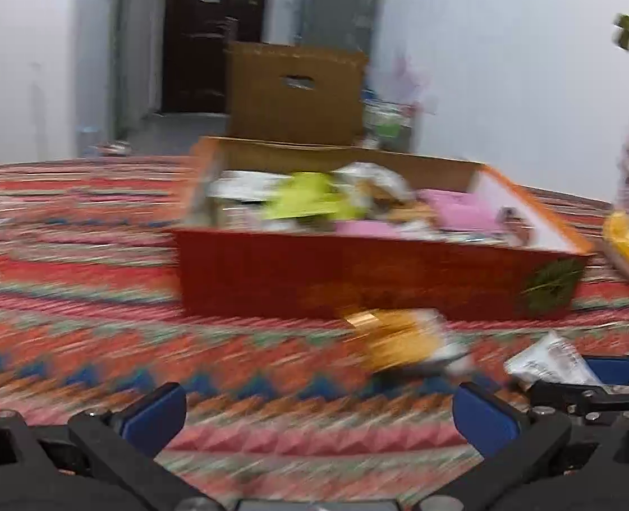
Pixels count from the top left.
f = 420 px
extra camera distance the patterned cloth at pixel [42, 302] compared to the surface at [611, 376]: 5 cm
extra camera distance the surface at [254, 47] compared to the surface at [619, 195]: 47 cm
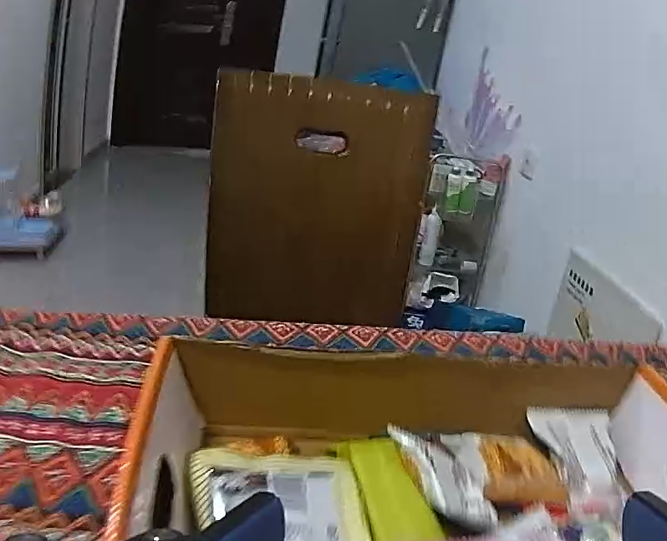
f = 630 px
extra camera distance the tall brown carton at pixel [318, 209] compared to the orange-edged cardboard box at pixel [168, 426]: 78 cm
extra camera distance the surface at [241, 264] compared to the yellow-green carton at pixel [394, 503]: 79 cm
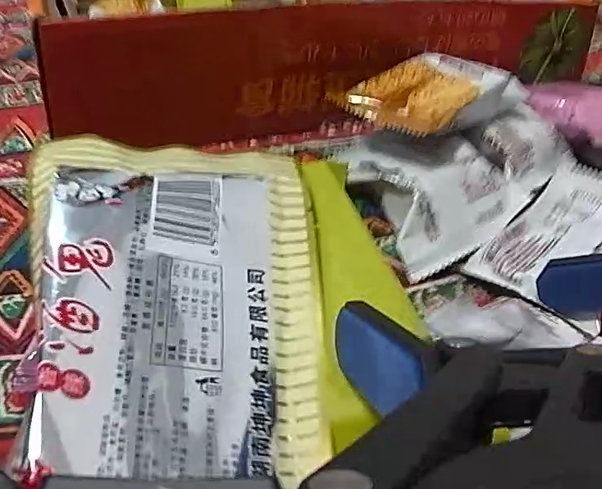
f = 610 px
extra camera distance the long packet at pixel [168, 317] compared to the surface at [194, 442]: 2 cm
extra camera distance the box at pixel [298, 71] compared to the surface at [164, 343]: 12 cm
